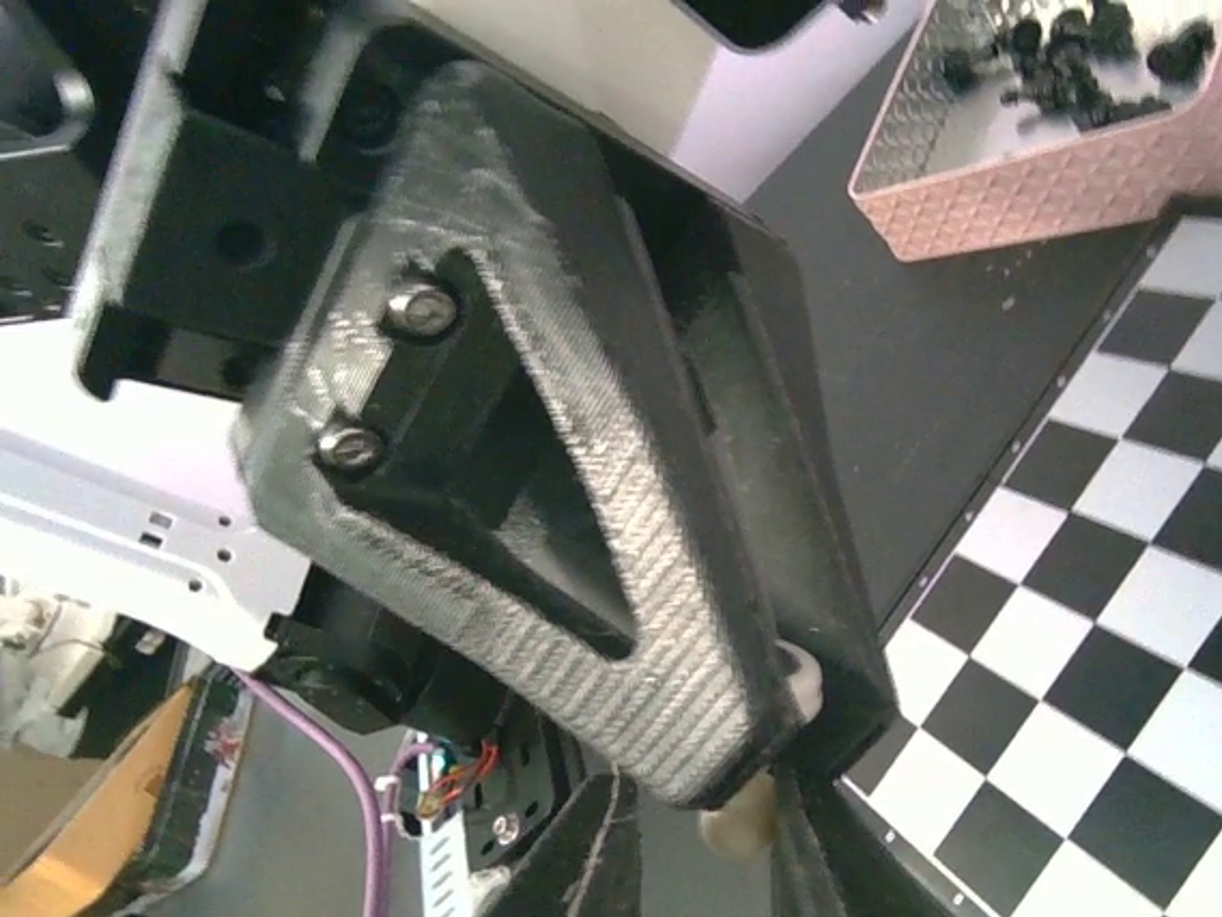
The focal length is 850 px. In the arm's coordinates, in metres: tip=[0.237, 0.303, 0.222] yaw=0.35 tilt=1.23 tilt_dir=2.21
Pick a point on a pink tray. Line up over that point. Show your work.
Pink tray: at (939, 199)
Spot straight below the gripper: (704, 812)
Error right in the image ≈ 0.010 m
Error up in the image ≈ 0.339 m
Image right, in the arm's axes = (cos(yaw), sin(yaw)) = (cos(0.35), sin(0.35)) = (0.939, 0.343)
Image up, in the arm's axes = (-sin(yaw), cos(yaw)) = (-0.343, 0.939)
Move = error right · image right + error up · image up = 0.010 · (0.939, 0.343) + 0.339 · (-0.343, 0.939) = (-0.107, 0.322) m
Target = tip + move = (0.237, 0.303) + (-0.107, 0.322) = (0.130, 0.625) m
Length of the move = √((-0.107)² + 0.322²) = 0.339 m
Already lined up (within 0.02 m)? 0.339 ≥ 0.02, so no
